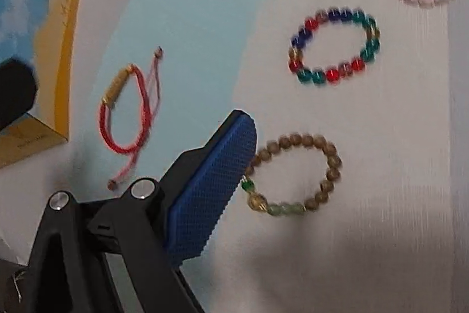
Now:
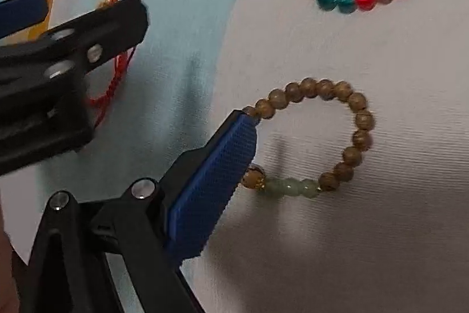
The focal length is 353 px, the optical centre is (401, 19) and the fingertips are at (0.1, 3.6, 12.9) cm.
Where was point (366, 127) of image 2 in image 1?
[336, 167]
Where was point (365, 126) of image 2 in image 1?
[335, 166]
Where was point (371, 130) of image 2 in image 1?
[339, 169]
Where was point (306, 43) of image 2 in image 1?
[291, 108]
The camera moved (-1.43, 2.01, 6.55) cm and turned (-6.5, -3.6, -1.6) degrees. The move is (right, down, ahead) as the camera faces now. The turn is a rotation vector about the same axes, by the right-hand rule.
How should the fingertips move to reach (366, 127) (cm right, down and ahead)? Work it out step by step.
Same point in image 1: (336, 167)
Lens distortion: too large to triangulate
Depth by eye ~ 14.3 cm
Right of the camera ~ -1.5 cm
Down from the camera ~ 4.6 cm
From the fingertips = (right, down, depth) - fingertips = (-1.5, 4.6, 14.3) - (0.1, 3.6, 12.9) = (-1.6, 1.0, 1.4) cm
Between the fingers? maybe
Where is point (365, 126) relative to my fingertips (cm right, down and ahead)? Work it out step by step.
Same point in image 1: (335, 166)
Lens distortion: too large to triangulate
Depth by eye ~ 14.3 cm
Right of the camera ~ -1.5 cm
Down from the camera ~ 4.5 cm
From the fingertips = (right, down, depth) - fingertips = (-1.5, 4.5, 14.3) - (0.1, 3.6, 12.9) = (-1.6, 0.9, 1.4) cm
Between the fingers? maybe
